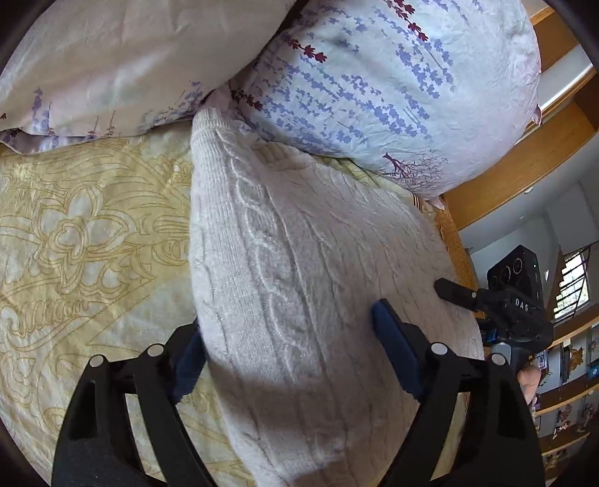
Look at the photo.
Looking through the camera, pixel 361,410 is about 8.1 cm away.
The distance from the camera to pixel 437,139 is 19.7 cm.
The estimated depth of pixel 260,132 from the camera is 19.0 cm.
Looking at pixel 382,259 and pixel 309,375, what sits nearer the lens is pixel 309,375.
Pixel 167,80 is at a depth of 9.2 cm.
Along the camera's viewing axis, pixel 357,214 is 16.2 cm out.
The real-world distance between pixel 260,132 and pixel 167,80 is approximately 10.6 cm.
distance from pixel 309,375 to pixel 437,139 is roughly 25.1 cm
